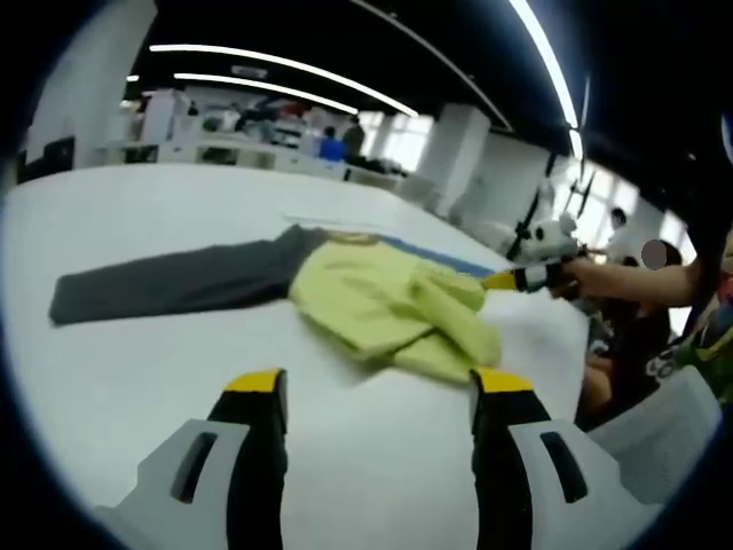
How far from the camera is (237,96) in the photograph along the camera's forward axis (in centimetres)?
391.6

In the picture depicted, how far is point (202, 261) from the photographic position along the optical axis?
0.792 ft

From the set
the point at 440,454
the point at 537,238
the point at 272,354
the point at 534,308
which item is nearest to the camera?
the point at 440,454

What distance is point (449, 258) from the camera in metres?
0.56

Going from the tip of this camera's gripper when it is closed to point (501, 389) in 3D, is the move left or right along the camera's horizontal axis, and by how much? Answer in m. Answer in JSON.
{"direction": "right", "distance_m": 0.053}

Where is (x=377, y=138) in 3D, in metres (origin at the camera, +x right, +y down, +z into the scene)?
(0.016, -3.258, 5.448)

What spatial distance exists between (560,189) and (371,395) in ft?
15.98

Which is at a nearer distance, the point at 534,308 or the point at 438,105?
the point at 534,308

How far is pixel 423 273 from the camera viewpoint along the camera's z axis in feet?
1.07

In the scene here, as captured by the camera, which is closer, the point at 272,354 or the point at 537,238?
the point at 272,354

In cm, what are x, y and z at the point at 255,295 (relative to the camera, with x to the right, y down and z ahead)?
(-12.6, 2.7, 23.2)

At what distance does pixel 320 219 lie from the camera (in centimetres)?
51.5

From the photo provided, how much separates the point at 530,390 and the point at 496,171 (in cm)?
512.5

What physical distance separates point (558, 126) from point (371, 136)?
4.36 meters

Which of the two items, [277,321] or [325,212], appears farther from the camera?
[325,212]

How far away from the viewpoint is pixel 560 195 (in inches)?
131.41

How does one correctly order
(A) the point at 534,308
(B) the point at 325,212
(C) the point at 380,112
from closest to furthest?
(A) the point at 534,308 < (B) the point at 325,212 < (C) the point at 380,112

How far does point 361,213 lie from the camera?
2.205ft

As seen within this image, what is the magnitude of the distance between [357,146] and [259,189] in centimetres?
428.4

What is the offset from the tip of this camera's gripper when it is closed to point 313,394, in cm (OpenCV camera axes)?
(-4.5, 4.3, 3.6)

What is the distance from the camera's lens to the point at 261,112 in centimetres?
438.0

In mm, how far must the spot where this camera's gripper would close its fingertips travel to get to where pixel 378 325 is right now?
128

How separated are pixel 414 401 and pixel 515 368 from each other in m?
0.17

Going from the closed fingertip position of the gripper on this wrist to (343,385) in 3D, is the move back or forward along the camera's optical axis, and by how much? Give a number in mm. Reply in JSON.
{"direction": "forward", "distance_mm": 53}

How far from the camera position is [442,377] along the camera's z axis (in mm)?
216

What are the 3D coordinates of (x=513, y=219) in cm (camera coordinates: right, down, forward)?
(257.1, -93.1, 399.1)

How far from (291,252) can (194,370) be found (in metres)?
0.22
